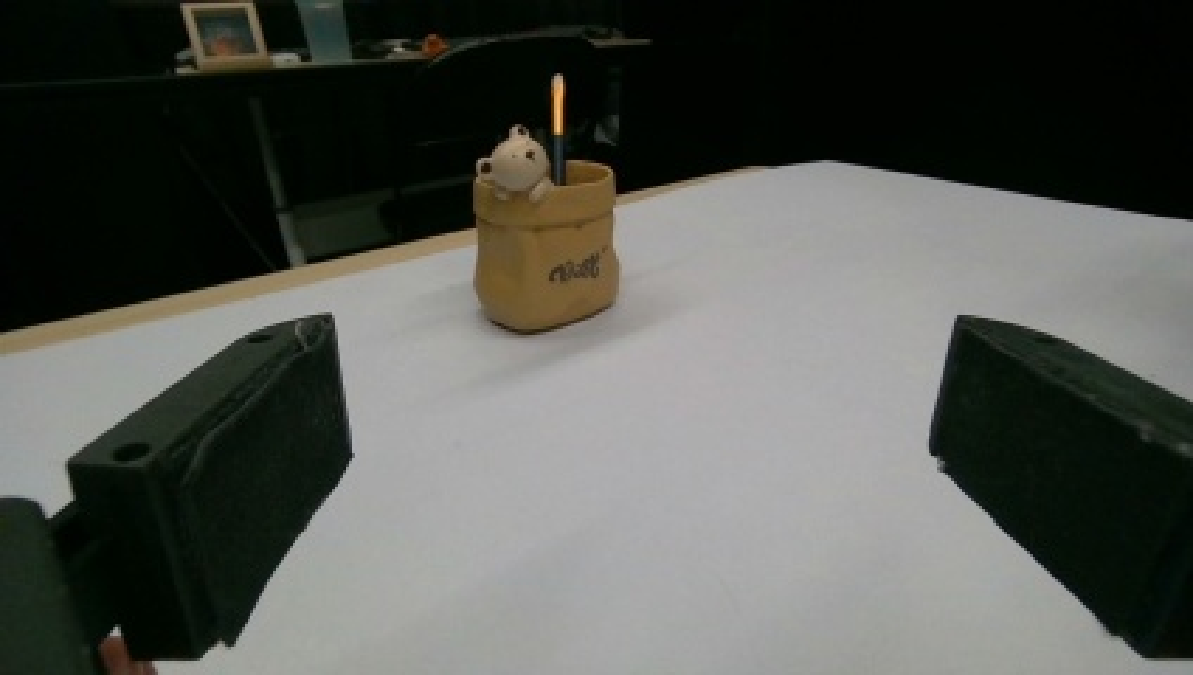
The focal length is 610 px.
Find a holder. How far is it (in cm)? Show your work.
Pixel: (544, 246)
Opposite edges: (479, 246), (611, 246)
Size in pixels = 611 − 479 = 132 px
Real size ≈ 7.2 cm
Depth = focal length × real size / size in pixels = 610 × 7.2 / 132 = 33.3 cm
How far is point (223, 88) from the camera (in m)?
0.934
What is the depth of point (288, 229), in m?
1.527
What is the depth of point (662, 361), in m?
0.302
